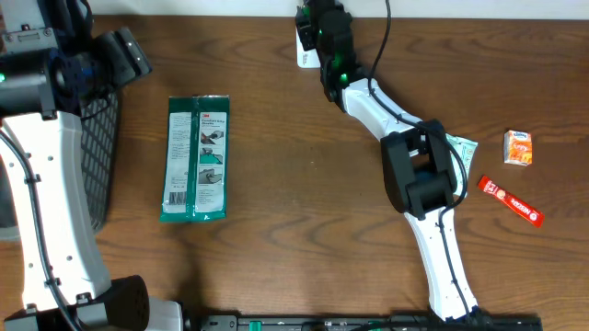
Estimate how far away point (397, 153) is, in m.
0.602
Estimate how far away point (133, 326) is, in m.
0.439
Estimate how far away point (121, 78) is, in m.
0.557
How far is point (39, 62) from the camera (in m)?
0.383
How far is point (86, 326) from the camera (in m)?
0.380
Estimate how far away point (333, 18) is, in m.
0.760
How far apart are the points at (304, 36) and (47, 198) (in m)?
0.628
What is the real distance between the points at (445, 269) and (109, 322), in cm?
49.1
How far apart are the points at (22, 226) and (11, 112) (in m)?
0.104
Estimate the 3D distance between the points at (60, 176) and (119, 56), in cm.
22.3
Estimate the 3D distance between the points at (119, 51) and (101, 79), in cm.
5.0
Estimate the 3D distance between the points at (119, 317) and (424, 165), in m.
0.463
